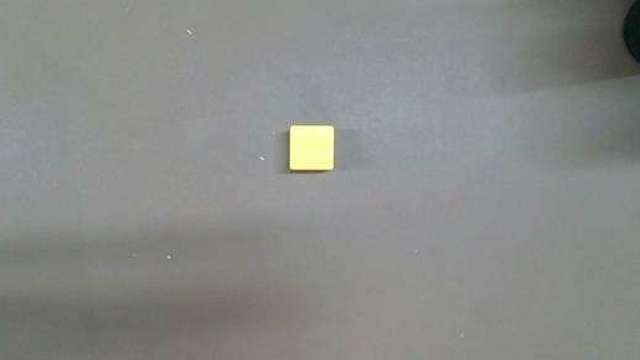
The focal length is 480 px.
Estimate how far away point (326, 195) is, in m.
0.60
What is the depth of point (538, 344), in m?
0.62
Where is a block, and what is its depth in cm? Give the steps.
Position in the image: (311, 148)
Edge pixels: (311, 124), (311, 171)
Apparent size = 171 - 124 = 47 px
Physical size ~ 5.2 cm
Depth = focal length * physical size / apparent size = 480 * 5.2 / 47 = 53.1 cm
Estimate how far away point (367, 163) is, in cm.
58.8
